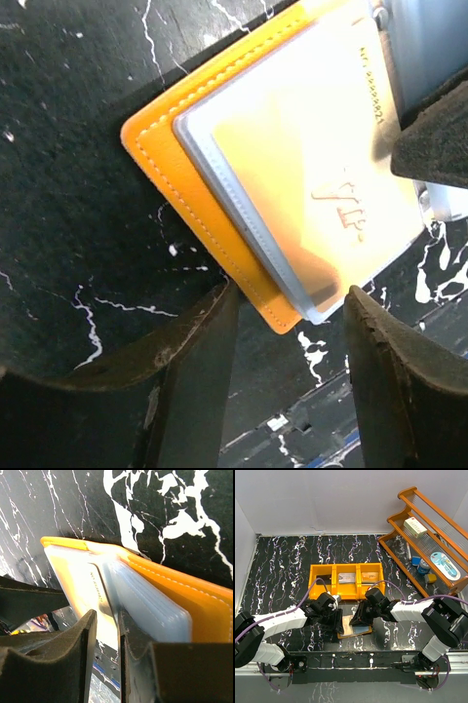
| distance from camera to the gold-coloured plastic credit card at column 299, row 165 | 5 inches |
